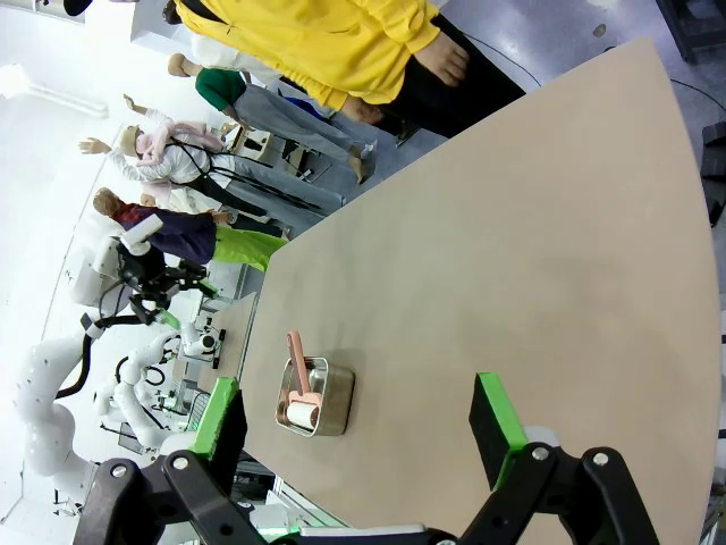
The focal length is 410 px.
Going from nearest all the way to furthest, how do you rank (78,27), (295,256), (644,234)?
(644,234) < (295,256) < (78,27)

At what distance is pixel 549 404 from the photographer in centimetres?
34.0

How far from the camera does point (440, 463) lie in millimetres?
428

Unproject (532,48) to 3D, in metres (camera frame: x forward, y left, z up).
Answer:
(1.729, -0.849, 1.168)

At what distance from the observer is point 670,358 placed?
0.833 ft

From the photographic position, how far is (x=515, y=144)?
489mm

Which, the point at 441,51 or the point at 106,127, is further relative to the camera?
the point at 106,127

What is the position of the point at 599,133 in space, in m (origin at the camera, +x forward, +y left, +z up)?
(0.374, -0.254, 0.158)

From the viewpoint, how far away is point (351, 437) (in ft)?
1.957

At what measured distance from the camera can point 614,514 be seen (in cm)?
6.8

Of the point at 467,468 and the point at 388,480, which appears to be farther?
the point at 388,480

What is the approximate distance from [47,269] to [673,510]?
13.138ft

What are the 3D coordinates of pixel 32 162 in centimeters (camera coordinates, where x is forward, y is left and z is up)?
(278.3, 305.4, 107.3)

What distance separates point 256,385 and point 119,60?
353.5 centimetres

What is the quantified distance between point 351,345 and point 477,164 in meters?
0.354

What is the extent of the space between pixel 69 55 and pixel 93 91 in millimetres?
476

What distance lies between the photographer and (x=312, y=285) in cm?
91.0

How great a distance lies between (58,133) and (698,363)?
437.9 cm

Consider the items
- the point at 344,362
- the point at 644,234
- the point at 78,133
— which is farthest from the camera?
the point at 78,133

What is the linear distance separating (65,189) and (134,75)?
122.1cm

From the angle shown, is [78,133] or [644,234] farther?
[78,133]

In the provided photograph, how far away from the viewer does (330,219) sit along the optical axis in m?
0.944

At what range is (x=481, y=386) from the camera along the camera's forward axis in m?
0.128
